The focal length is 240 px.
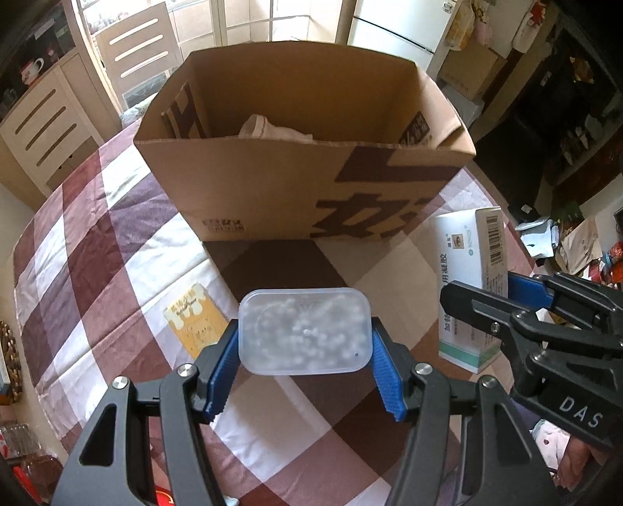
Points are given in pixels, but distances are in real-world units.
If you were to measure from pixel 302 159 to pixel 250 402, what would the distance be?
22.6cm

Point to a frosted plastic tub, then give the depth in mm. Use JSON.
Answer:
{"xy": [305, 331], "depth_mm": 102}

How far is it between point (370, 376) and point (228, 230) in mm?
213

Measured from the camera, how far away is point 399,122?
22.3cm

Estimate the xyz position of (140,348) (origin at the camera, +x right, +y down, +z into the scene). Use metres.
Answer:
(-0.189, 0.100, 0.213)

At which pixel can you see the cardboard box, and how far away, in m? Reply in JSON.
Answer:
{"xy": [308, 156], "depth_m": 0.120}

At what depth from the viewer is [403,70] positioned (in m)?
0.177

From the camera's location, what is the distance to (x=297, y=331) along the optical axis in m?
0.102

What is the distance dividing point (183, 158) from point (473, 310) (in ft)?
0.564

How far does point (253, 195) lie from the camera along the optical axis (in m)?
0.164

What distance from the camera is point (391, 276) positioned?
267mm

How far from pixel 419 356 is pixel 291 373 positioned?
208 millimetres

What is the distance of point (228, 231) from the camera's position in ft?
0.761

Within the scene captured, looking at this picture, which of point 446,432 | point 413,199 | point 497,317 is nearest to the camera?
point 446,432

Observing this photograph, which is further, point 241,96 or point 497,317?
point 241,96

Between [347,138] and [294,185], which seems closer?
[294,185]

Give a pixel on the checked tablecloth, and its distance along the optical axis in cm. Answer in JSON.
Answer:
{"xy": [117, 249], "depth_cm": 24.5}

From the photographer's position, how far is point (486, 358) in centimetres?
9.9

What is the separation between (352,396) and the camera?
222 mm

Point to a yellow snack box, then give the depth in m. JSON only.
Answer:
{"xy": [195, 325], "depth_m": 0.188}

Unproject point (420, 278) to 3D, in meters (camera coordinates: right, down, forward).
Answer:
(0.141, 0.022, 0.270)
